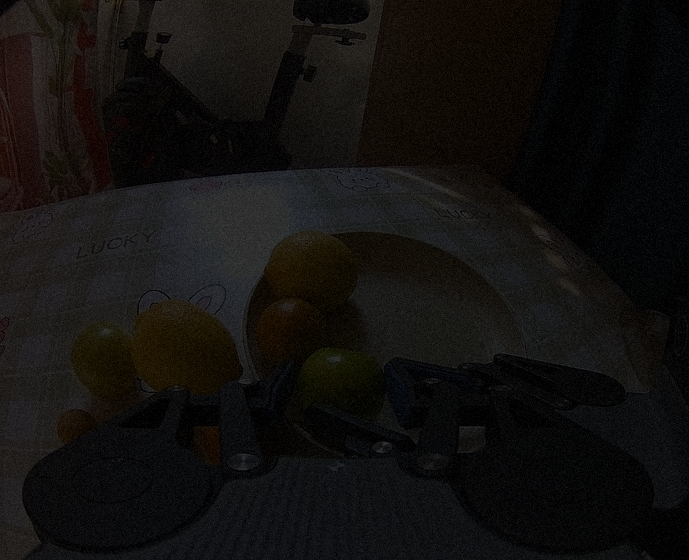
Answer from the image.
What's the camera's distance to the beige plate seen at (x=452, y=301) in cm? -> Roughly 25.3 cm from the viewpoint.
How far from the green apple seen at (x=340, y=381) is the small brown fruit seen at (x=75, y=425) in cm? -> I get 15.3 cm.
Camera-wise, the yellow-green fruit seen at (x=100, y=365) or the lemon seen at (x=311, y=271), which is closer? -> The yellow-green fruit is nearer the lens.
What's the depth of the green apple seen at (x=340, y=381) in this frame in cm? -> About 13.6 cm from the camera.
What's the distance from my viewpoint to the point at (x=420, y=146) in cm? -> Looks like 56.8 cm.
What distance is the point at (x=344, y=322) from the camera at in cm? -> 23.0 cm, roughly.
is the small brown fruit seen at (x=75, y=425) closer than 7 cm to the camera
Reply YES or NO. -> NO
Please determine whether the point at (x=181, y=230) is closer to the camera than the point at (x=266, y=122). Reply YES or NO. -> YES
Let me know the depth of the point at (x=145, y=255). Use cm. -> Around 26.0 cm.
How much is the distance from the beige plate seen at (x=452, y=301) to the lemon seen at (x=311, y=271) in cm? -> Straight line: 12.5 cm.
